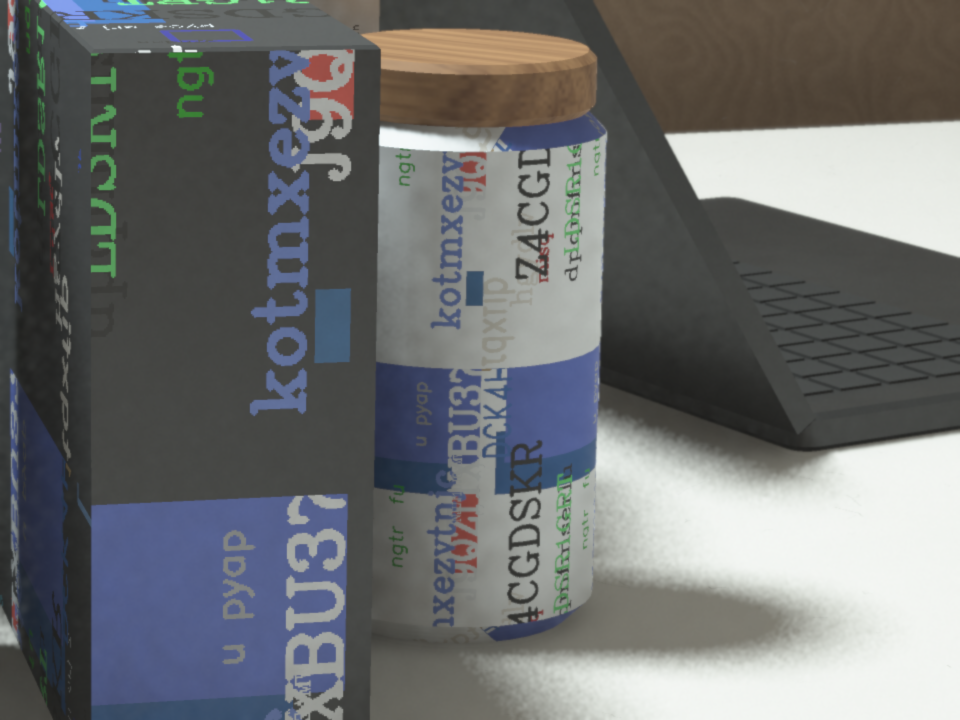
Please identify which of pixel <674, 272> and the jar at <486, 333> is nearest the camera.
The jar at <486, 333>
Please identify which of pixel <631, 81> and pixel <278, 364> is nearest the camera.
Pixel <278, 364>
Please identify which of pixel <224, 539> and pixel <929, 339> is nearest the camera.
Pixel <224, 539>
how far apart the jar at <486, 333> and pixel <674, 272>
I need it in millimetres.
207 mm
Tell me the distance from the viewpoint to pixel <611, 323>. I need it in millimetres.
1142 mm
For this image, determine the depth of pixel <921, 423>. I need it in millimetres.
1117 mm
What is the true 3D distance from pixel <224, 539> to pixel <611, 323> in millimetres?
379 mm
